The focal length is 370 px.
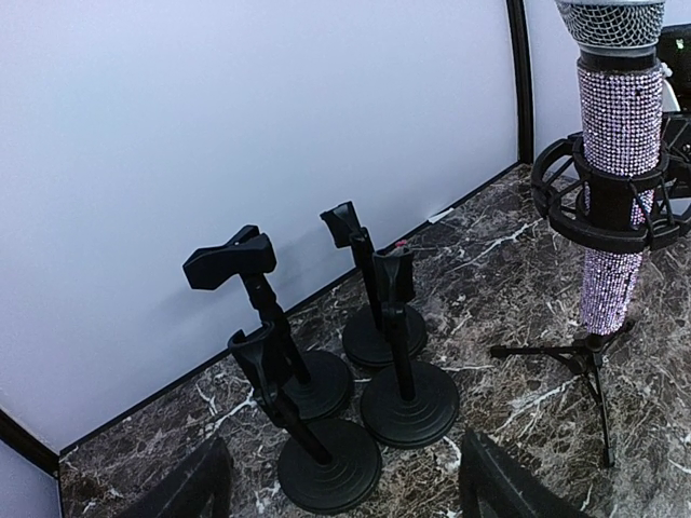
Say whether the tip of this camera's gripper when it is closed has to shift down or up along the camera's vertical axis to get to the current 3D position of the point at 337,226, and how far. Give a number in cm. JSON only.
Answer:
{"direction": "up", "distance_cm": 9.3}

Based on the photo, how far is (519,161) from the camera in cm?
83.6

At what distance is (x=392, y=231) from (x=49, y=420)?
26.51 inches

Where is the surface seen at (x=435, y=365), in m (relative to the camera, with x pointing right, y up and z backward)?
(0.115, -0.122, -0.412)

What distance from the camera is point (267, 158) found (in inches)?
19.10

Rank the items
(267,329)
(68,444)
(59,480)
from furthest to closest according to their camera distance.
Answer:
(68,444) > (59,480) > (267,329)

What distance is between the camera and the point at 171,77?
1.223 feet

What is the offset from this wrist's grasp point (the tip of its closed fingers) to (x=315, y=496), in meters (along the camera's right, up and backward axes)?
(-0.023, -0.179, -0.223)

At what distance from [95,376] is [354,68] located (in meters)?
0.595

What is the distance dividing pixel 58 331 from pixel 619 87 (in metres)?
0.605

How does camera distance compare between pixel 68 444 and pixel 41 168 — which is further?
pixel 68 444

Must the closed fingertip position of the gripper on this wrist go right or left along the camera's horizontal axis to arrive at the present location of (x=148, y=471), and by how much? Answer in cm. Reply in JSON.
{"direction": "left", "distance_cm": 4.9}

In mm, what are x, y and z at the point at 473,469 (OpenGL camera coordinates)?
(36, -54, -81)

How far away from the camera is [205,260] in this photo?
0.300 meters

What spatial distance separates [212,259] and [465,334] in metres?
0.327

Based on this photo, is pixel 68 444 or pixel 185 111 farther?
pixel 68 444

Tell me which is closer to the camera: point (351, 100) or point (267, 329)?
point (267, 329)

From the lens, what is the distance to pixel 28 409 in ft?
1.291

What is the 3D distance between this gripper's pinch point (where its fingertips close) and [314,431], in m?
0.316

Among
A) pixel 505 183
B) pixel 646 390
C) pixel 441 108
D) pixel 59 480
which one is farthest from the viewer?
pixel 505 183

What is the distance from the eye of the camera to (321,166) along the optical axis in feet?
1.764

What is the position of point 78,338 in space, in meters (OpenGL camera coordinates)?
(-0.354, -0.106, -0.416)

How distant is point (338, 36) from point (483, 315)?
0.442 meters

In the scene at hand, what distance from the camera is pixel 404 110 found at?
0.582m

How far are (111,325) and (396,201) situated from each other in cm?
50.2

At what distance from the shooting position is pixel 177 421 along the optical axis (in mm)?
443

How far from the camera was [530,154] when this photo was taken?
81.7cm
